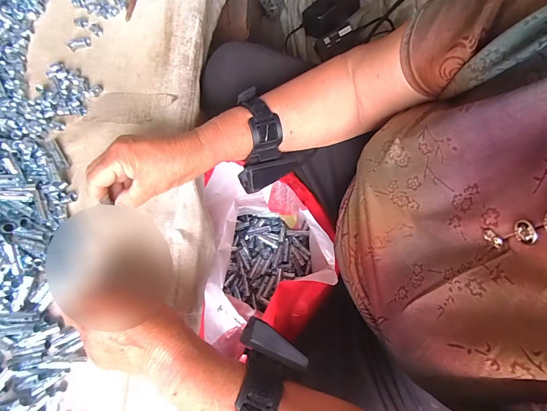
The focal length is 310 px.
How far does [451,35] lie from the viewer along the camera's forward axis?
23.9 centimetres

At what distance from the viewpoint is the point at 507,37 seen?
0.643 feet

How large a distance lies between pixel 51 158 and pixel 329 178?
356mm

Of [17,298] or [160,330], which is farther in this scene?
[17,298]

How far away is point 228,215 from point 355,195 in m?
0.19

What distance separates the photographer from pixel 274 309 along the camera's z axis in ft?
1.51

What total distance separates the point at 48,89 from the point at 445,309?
1.626 feet

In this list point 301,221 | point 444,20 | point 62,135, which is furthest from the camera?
point 301,221

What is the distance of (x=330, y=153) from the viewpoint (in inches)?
17.32

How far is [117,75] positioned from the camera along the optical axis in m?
0.40

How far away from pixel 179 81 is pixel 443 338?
1.266 feet

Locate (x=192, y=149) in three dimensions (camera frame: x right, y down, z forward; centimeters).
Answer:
(-8.1, -5.6, 31.3)

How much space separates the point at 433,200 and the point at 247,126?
7.54 inches

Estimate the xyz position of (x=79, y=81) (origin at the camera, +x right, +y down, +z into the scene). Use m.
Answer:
(-0.246, -0.156, 0.396)

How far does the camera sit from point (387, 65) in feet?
0.98

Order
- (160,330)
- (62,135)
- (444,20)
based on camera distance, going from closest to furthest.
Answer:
(444,20), (160,330), (62,135)

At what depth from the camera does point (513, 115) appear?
192mm

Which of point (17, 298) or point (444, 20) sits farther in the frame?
point (17, 298)

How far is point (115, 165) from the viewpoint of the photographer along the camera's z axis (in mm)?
295

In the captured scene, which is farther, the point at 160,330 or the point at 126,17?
the point at 126,17

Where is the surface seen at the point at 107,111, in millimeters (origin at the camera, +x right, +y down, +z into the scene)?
(-208, -116, 390)

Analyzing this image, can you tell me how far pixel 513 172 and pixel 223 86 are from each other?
0.33 metres

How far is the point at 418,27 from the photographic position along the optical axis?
266 millimetres
